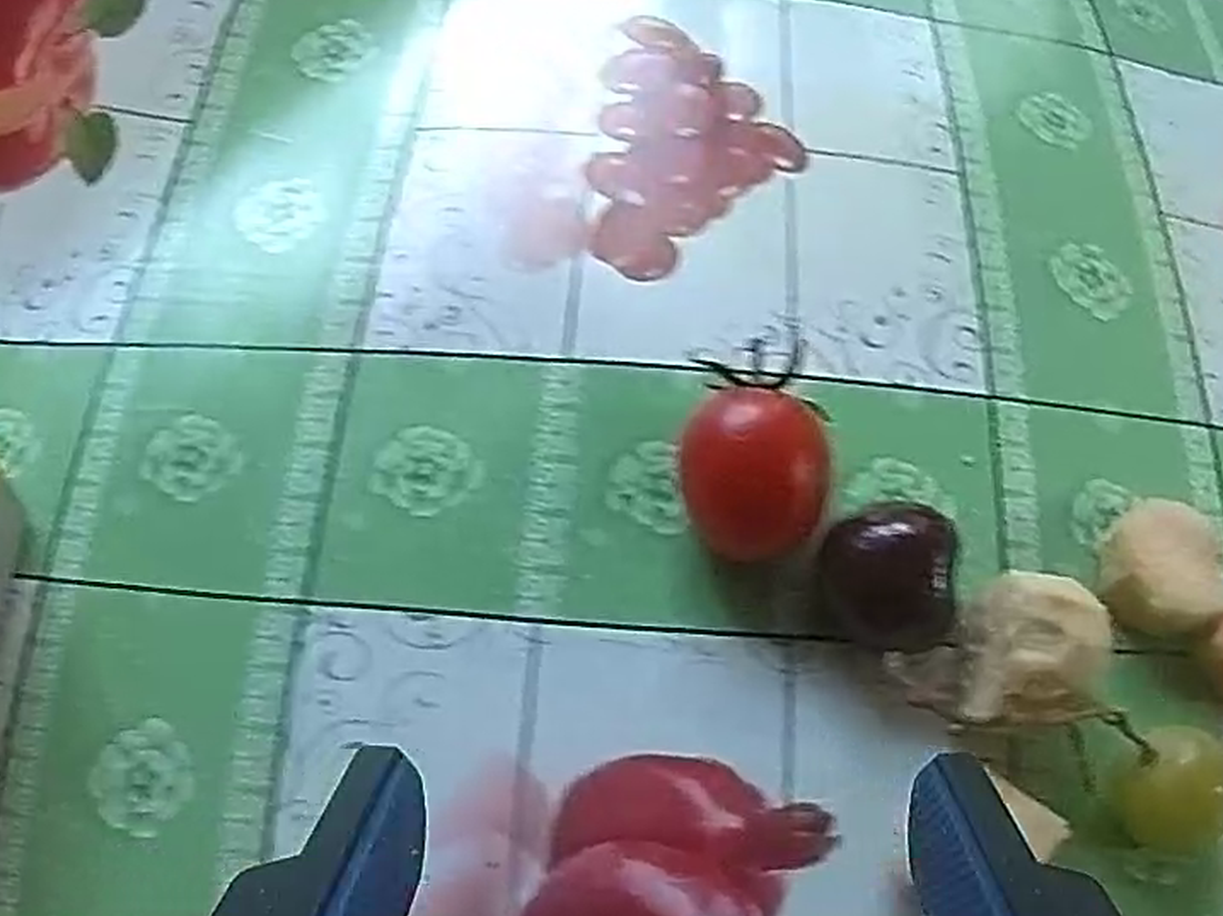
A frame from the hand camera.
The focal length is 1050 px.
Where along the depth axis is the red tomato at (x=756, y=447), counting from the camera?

~19.3 cm

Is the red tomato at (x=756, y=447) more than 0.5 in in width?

Yes

